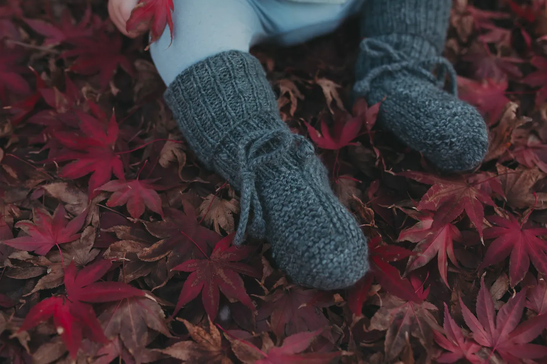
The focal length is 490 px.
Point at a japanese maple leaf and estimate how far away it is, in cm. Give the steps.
Position in the image: (75, 308)
Opposite edges: (20, 330), (122, 282)
Span in pixels = sqrt((122 - 20)^2 + (330 - 282)^2) = 113 px
Real span: about 6.8 cm
Distance = focal length * real span / span in pixels = 490 * 6.8 / 113 = 29.5 cm
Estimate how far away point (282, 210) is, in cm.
30.9
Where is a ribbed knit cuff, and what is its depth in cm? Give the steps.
Position in the image: (221, 101)
Opposite edges: (178, 123), (265, 77)
Span in pixels = sqrt((265 - 178)^2 + (123 - 77)^2) = 98 px
Real span: about 6.7 cm
Distance = focal length * real span / span in pixels = 490 * 6.7 / 98 = 33.5 cm
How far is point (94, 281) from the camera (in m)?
0.308
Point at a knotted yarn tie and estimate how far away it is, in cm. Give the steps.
Position in the image: (254, 160)
Opposite edges: (234, 245), (280, 129)
Span in pixels = sqrt((280 - 234)^2 + (245 - 129)^2) = 125 px
Real span: about 8.1 cm
Distance = focal length * real span / span in pixels = 490 * 8.1 / 125 = 31.8 cm
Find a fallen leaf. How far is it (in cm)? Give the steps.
Position in the image: (217, 277)
Opposite edges: (174, 313), (255, 248)
Span in pixels = sqrt((255 - 174)^2 + (313 - 248)^2) = 104 px
Real span: about 6.6 cm
Distance = focal length * real span / span in pixels = 490 * 6.6 / 104 = 31.1 cm
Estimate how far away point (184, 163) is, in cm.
36.7
